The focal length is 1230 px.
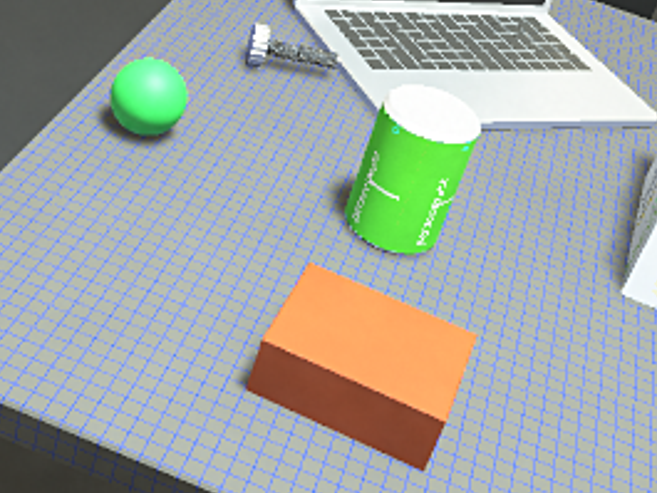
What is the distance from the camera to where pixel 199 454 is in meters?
0.716

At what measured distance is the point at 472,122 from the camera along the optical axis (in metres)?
0.891

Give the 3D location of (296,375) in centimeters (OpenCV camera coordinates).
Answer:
(-2.0, 7.7, 74.9)

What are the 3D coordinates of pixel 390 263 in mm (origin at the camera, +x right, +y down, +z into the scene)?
(46, 13, 918)

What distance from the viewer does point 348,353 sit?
75.5cm

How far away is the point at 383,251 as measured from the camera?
0.928 metres

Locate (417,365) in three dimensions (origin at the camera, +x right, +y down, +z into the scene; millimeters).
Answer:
(54, 72, 764)

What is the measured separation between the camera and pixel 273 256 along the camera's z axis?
0.885 m

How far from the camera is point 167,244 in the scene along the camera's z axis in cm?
86.2

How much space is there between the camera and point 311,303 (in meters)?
0.783

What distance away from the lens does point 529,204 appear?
1.041 m

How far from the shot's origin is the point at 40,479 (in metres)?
1.791
